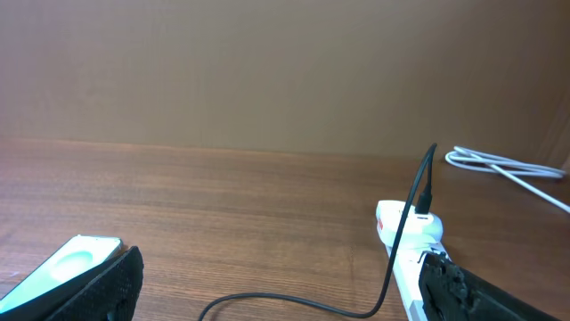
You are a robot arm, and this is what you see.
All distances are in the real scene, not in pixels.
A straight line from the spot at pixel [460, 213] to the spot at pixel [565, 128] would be 36.2 centimetres long.
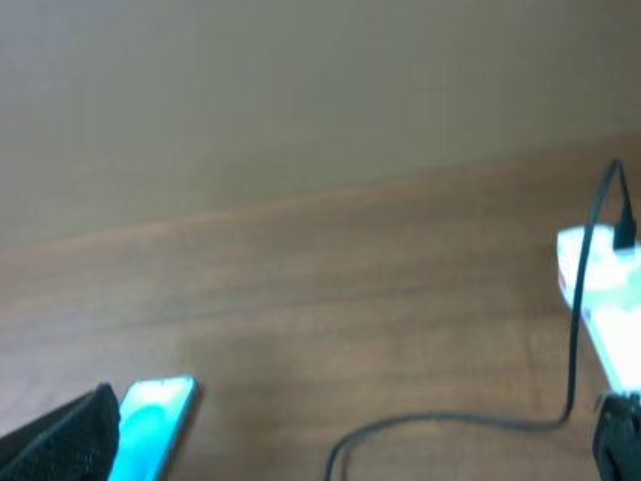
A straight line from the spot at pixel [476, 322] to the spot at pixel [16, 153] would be 65.9 centimetres long.
